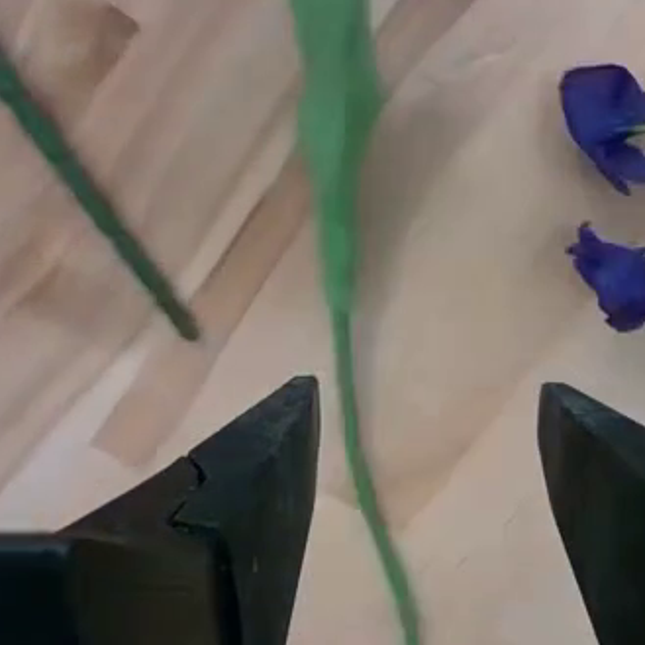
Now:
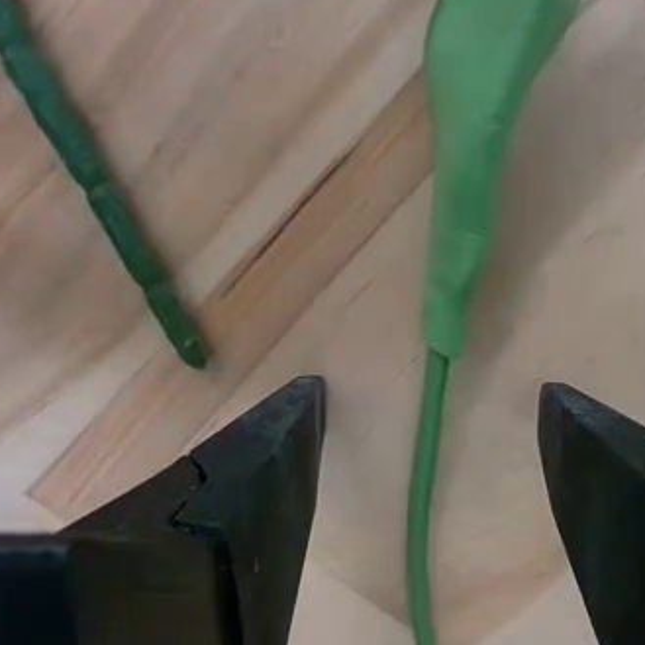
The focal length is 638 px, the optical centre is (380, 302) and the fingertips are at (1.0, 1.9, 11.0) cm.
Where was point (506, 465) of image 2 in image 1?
[407, 385]
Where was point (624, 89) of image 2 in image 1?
[428, 133]
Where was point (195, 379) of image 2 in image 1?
[191, 349]
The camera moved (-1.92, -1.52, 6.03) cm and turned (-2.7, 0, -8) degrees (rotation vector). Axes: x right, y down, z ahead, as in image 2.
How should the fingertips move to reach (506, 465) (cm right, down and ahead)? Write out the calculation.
Match in image 1: (407, 385)
Lens distortion: small
Without the rotation = (407, 385) rotated by (2.7, 0, 8) degrees = (397, 358)
Parallax in x = 397 - 506 = -109 px
Pixels from centre = 397 - 380 = 17 px
Depth = (focal length × move right - pixels from centre × move ahead) / parallax = (638 × (-1.92) - 17 × 6.03) / (-109) = (-1224.96 - 102.51) / (-109) = -1327.47 / (-109) = 12.2 cm
Right of the camera = (x - centre x) × depth / focal length = (506 - 380) × 12.2 / 638 = 2.4 cm
Down from the camera = (y - centre y) × depth / focal length = (465 - 302) × 12.2 / 638 = 3.1 cm
Offset = (right, down, depth) - fingertips = (2.4, 3.1, 12.2) - (1.0, 1.9, 11.0) = (1.4, 1.2, 1.2) cm
Would the fingertips close on that exact spot? maybe
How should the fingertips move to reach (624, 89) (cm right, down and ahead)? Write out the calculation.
Match in image 1: (428, 133)
Lens distortion: small
Without the rotation = (428, 133) rotated by (2.7, 0, 8) degrees = (454, 109)
Parallax in x = 454 - 624 = -170 px
Pixels from centre = 454 - 380 = 74 px
Depth = (focal length × move right - pixels from centre × move ahead) / parallax = (638 × (-1.92) - 74 × 6.03) / (-170) = (-1224.96 - 446.22) / (-170) = -1671.18 / (-170) = 9.8 cm
Right of the camera = (x - centre x) × depth / focal length = (624 - 380) × 9.8 / 638 = 3.7 cm
Down from the camera = (y - centre y) × depth / focal length = (89 - 302) × 9.8 / 638 = -3.3 cm
Offset = (right, down, depth) - fingertips = (3.7, -3.3, 9.8) - (1.0, 1.9, 11.0) = (2.7, -5.2, -1.2) cm
Would the fingertips close on that exact spot? no
